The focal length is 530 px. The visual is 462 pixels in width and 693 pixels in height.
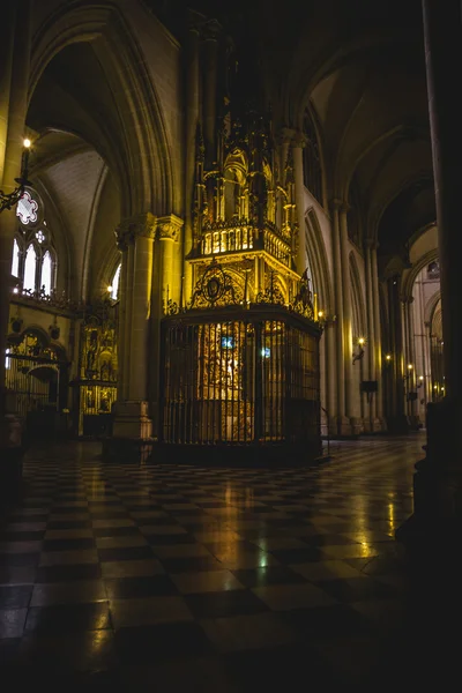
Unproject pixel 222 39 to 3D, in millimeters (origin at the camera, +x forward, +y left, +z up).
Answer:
(15867, 259, 9172)

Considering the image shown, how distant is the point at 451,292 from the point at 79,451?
13.3 m

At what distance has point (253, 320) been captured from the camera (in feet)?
37.5

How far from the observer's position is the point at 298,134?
1828 cm

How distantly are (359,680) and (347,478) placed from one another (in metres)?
6.95

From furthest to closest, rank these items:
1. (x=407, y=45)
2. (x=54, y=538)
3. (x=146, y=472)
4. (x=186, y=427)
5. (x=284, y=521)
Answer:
(x=407, y=45)
(x=186, y=427)
(x=146, y=472)
(x=284, y=521)
(x=54, y=538)

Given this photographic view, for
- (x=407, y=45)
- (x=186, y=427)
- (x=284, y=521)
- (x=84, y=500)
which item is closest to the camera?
(x=284, y=521)

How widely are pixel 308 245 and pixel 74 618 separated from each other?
72.7 ft

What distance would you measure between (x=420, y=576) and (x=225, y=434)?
27.1 feet

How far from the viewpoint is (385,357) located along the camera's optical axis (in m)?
33.0

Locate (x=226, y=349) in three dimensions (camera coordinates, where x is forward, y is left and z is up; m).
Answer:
(11.73, 0.09, -0.06)

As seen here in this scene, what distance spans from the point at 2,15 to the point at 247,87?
8.89 meters

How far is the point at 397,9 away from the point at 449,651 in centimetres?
2129

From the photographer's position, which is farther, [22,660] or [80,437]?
[80,437]

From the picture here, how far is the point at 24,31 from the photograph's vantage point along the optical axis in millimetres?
8289

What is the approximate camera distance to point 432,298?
50969 mm

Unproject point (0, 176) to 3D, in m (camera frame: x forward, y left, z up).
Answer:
(7.71, 3.35, 2.48)

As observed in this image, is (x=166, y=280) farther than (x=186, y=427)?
Yes

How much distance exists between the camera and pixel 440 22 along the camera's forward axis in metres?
5.15

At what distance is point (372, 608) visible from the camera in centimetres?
277

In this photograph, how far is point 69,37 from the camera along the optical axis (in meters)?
12.2

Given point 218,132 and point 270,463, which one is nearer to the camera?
point 270,463

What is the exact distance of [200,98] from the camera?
1538 centimetres
